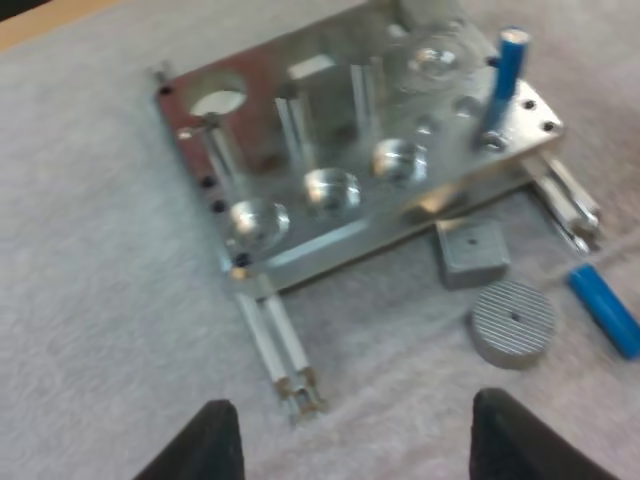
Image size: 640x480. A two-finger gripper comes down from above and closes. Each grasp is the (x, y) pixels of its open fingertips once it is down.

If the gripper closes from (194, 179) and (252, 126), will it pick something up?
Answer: Yes

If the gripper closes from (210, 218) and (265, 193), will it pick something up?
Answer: No

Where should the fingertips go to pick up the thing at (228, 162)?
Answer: [[196, 161], [249, 140]]

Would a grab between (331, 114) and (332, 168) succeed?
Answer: No

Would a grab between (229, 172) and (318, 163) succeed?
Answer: No

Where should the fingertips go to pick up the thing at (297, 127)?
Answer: [[270, 146], [320, 99]]

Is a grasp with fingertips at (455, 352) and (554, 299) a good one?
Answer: Yes

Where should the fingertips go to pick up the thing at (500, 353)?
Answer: [[455, 309], [565, 353]]

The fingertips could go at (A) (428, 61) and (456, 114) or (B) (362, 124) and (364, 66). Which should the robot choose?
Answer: B

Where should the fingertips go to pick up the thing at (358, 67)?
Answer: [[346, 95], [389, 93]]

